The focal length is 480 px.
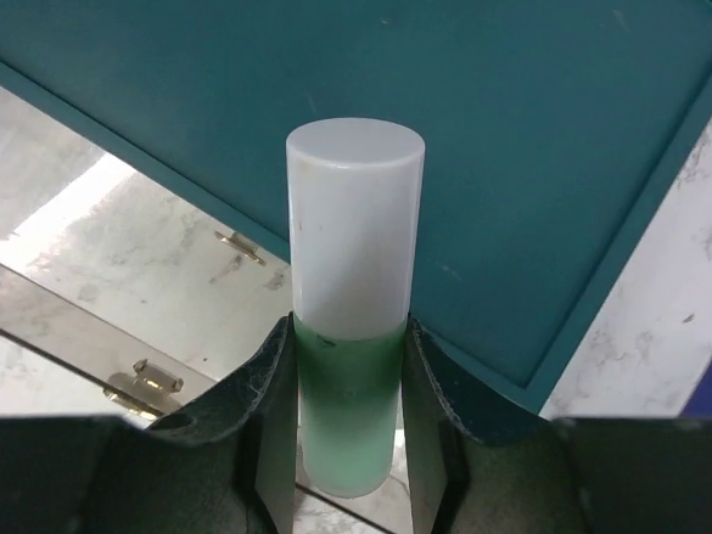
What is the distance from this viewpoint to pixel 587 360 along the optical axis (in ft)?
1.381

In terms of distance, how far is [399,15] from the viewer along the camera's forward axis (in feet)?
0.686

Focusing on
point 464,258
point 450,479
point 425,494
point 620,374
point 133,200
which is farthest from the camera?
point 620,374

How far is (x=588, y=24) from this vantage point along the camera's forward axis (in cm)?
22.7

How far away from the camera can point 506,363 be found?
0.229 meters

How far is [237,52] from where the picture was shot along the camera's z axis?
19.7 cm

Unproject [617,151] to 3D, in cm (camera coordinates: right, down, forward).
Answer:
(13.1, -5.8, 23.5)

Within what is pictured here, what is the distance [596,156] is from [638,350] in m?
0.276

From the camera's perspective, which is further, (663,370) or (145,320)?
(663,370)

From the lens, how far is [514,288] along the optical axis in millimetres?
228

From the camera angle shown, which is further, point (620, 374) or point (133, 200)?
point (620, 374)

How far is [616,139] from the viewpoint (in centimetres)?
23.4

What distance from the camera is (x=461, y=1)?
214 mm

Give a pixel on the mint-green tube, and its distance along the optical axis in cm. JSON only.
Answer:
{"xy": [352, 397], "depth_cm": 13.0}

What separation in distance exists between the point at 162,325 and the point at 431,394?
30.3 centimetres

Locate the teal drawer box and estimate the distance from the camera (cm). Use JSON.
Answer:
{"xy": [483, 117], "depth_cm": 22.0}

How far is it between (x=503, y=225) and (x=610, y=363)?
0.910 ft

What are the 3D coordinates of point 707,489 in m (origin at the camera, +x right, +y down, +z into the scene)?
(0.023, 0.014, 0.030)

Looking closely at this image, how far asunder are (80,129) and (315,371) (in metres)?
0.139
